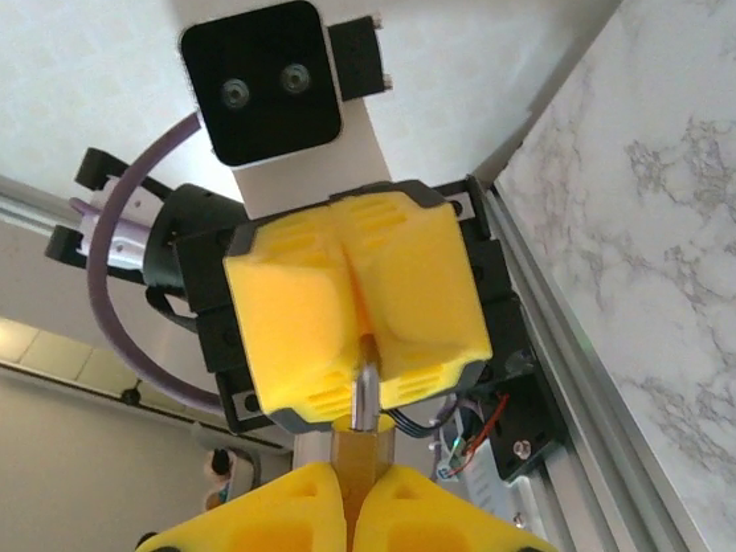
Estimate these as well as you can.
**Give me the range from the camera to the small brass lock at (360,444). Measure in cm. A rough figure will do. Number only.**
8

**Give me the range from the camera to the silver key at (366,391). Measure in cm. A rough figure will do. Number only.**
9

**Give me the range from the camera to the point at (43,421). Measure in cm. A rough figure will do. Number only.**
296

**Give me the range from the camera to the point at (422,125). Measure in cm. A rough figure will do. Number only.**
66

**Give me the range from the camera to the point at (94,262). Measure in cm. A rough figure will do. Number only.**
19

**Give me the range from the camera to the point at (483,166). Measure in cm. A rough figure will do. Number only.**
70

